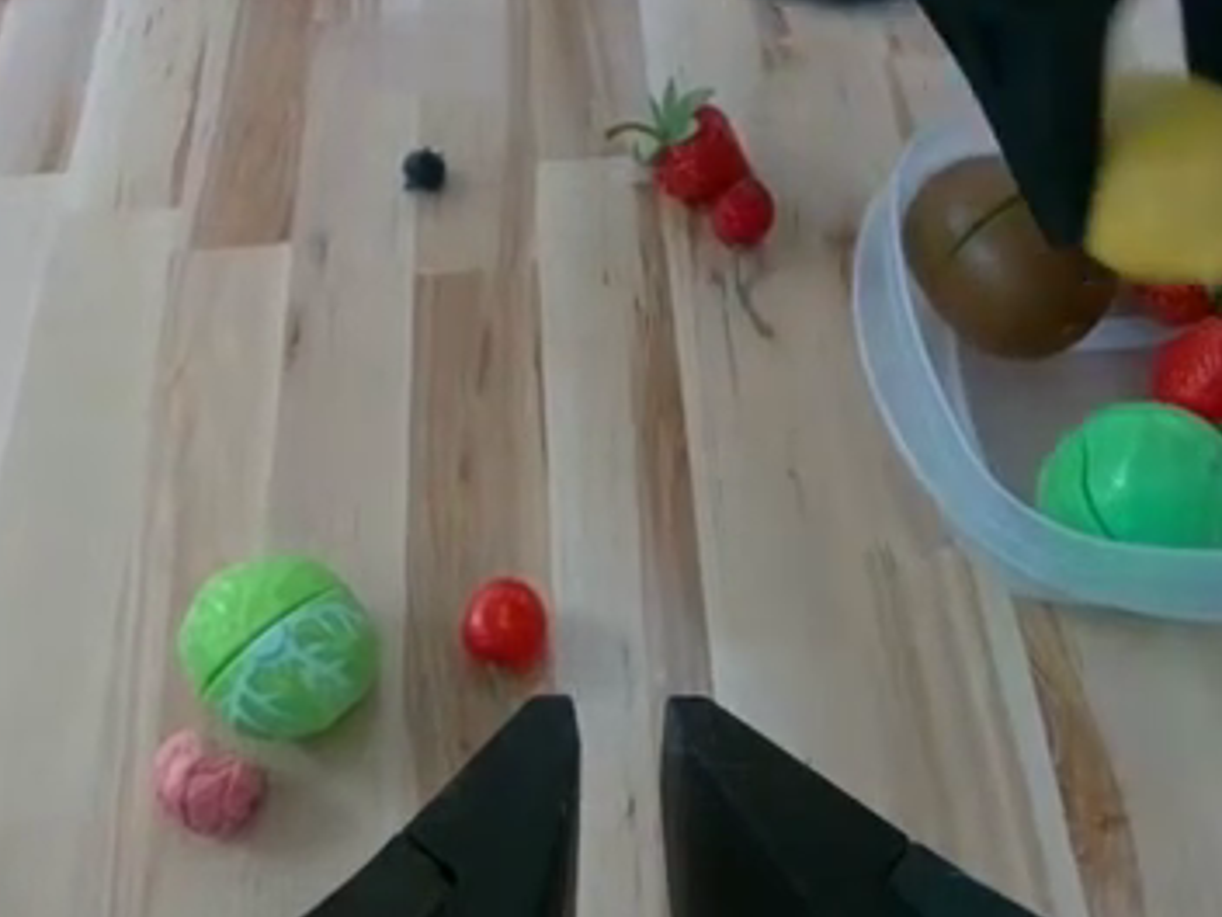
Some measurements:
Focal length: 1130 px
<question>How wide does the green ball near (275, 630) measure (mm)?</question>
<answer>My estimate is 49 mm.</answer>
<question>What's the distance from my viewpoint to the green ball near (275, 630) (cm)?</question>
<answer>I'd say 28.0 cm.</answer>
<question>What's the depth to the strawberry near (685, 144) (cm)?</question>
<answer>Somewhere near 37.6 cm.</answer>
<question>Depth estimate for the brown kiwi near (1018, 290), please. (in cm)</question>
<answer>That's 31.5 cm.</answer>
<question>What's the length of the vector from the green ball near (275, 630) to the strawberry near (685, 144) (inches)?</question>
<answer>Straight line: 8.5 in.</answer>
